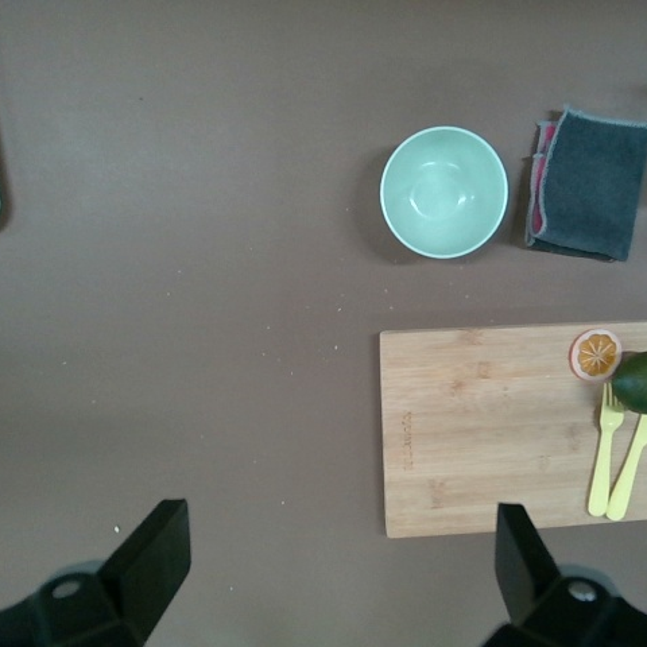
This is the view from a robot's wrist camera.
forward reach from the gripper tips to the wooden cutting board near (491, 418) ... 39.6 centimetres
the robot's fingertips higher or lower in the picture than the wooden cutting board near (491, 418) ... lower
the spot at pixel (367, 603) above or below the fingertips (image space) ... below
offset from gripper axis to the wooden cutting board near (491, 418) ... 13.4 centimetres to the right, then 8.8 centimetres down
